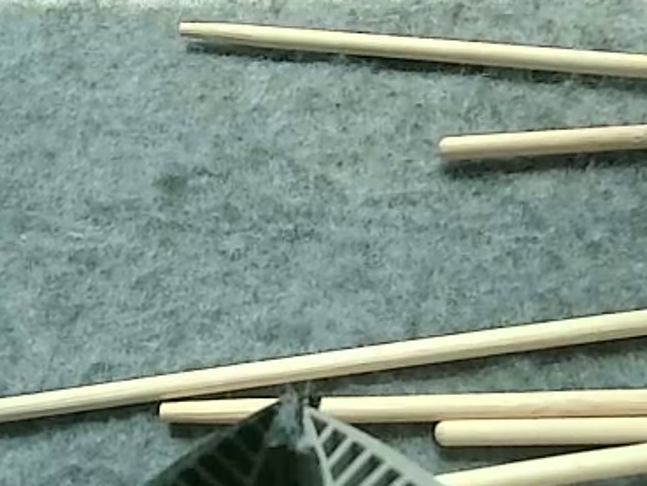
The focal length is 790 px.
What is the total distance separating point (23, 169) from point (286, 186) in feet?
0.239

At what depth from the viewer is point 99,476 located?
172 millimetres

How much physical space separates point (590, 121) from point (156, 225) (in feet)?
0.362

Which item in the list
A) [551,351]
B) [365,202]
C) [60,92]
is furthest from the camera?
[60,92]

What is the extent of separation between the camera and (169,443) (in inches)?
6.85

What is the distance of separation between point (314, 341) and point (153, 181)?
6.3cm

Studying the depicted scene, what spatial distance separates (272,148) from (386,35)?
0.139 feet

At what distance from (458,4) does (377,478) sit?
15.3 centimetres

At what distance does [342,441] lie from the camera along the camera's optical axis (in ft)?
0.387

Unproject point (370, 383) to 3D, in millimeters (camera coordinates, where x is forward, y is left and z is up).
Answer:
(174, -11, -31)

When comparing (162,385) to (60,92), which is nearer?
(162,385)

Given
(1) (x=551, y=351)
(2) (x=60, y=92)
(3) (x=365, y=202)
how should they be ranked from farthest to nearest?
(2) (x=60, y=92) → (3) (x=365, y=202) → (1) (x=551, y=351)

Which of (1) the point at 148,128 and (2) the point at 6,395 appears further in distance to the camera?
(1) the point at 148,128

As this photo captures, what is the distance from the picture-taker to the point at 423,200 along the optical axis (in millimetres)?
193

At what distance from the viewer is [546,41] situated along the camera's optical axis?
0.210 m

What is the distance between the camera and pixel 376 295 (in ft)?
0.603

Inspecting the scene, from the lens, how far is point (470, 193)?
19.3 cm

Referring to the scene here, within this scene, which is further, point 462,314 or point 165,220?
point 165,220

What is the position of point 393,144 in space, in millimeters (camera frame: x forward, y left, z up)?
(202, -18, 25)

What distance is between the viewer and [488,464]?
0.163 meters

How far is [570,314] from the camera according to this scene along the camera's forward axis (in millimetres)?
175

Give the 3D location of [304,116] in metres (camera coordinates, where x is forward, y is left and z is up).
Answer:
(0.210, 0.005, 0.033)
